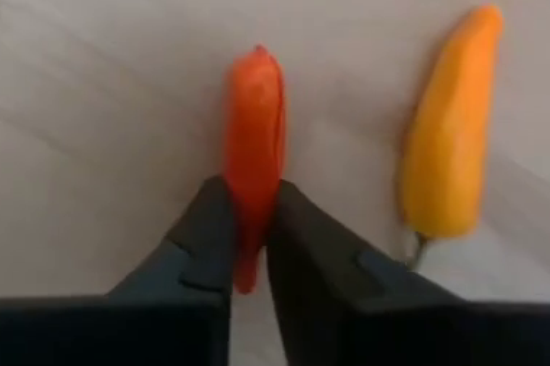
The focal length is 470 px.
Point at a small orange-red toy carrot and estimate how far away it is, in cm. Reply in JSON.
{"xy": [256, 123], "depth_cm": 9.4}
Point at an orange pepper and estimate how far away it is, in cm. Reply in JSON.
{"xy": [446, 139], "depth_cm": 9.6}
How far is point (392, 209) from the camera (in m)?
0.108
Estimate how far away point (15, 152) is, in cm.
9.8
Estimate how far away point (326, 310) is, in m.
0.067
